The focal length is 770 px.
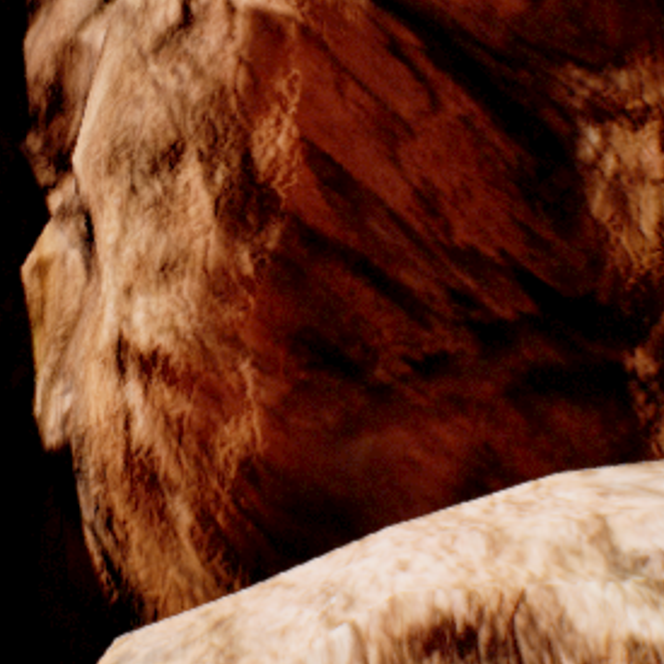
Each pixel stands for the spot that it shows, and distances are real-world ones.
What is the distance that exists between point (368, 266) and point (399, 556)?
232 cm

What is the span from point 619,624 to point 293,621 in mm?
1228

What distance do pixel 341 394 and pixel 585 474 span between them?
1.62m

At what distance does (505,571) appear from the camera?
11.4ft

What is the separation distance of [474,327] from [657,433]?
1.51 meters

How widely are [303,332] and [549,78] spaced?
344 centimetres

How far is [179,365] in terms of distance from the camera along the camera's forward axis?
16.7 ft

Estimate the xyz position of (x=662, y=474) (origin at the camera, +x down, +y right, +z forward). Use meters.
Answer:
(0.59, 1.45, 4.20)

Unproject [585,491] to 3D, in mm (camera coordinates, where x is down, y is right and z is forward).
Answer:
(675, 1101, 4140)

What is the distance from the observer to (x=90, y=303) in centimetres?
626

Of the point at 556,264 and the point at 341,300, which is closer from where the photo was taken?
the point at 341,300

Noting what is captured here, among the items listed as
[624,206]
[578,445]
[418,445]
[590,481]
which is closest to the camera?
[590,481]

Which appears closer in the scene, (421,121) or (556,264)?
(421,121)

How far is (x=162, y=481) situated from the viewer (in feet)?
17.2

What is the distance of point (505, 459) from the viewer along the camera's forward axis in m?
5.99

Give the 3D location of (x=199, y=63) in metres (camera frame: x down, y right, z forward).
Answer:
(-1.85, -0.90, 5.07)

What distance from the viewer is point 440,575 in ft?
11.3

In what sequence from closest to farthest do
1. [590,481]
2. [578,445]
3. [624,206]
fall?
[590,481] → [578,445] → [624,206]

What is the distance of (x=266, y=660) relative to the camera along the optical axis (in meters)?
3.50

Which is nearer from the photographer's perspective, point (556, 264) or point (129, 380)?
point (129, 380)

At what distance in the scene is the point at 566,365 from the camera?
254 inches

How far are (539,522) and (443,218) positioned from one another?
111 inches

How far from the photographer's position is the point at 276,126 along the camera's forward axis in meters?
5.04
